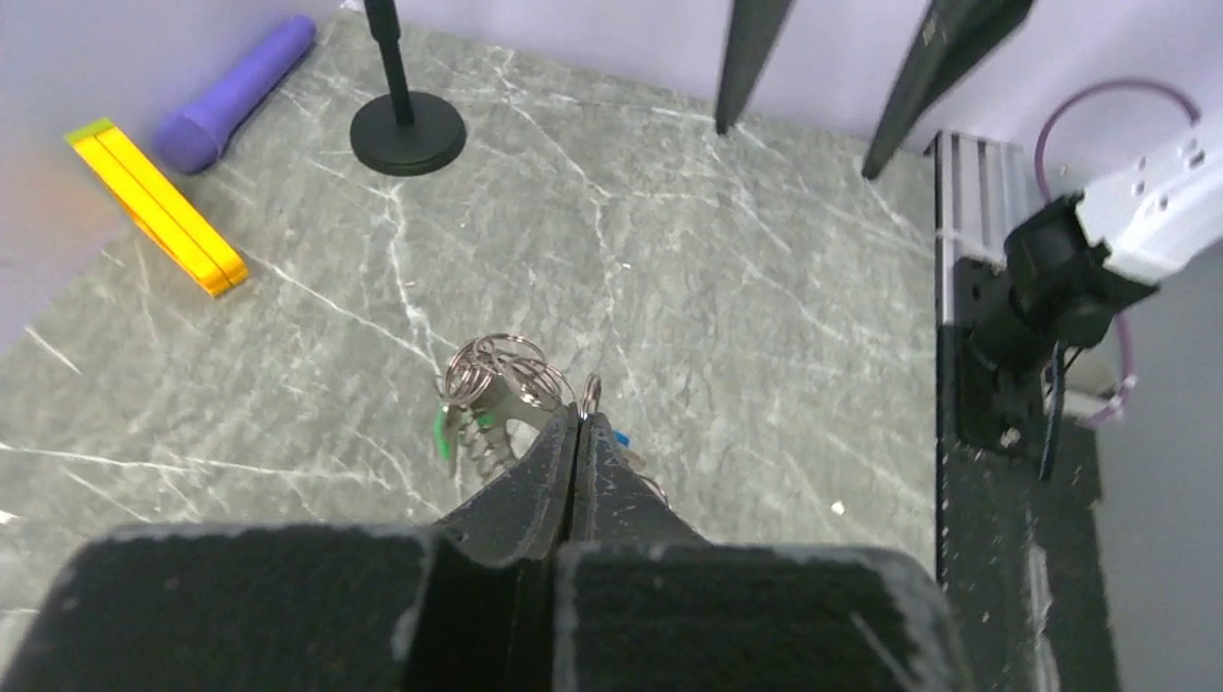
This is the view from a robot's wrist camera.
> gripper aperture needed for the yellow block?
38 millimetres.
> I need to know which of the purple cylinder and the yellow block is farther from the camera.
The purple cylinder.
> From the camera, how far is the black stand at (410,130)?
605 millimetres.
